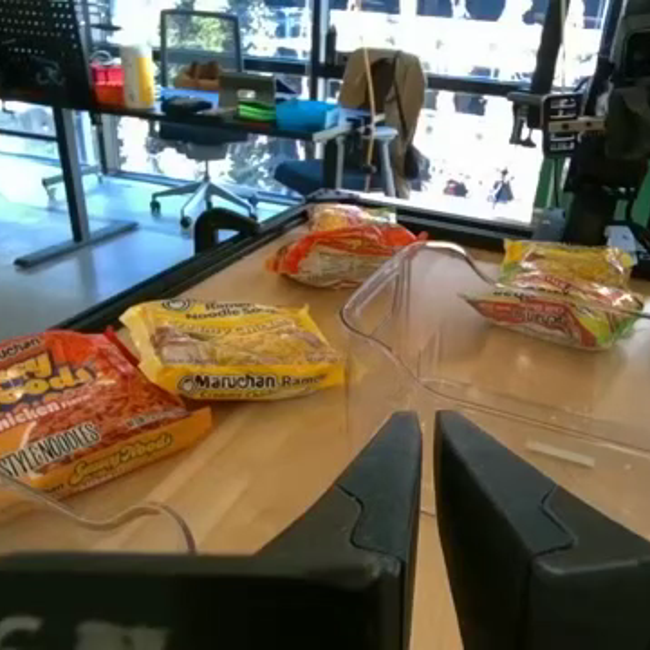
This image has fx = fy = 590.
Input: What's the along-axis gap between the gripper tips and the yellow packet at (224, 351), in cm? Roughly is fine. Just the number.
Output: 28
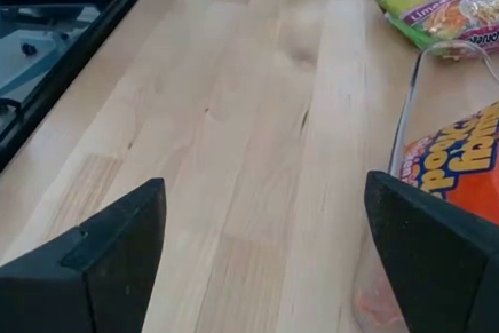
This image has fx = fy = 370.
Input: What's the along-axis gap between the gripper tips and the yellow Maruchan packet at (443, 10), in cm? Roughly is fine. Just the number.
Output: 29
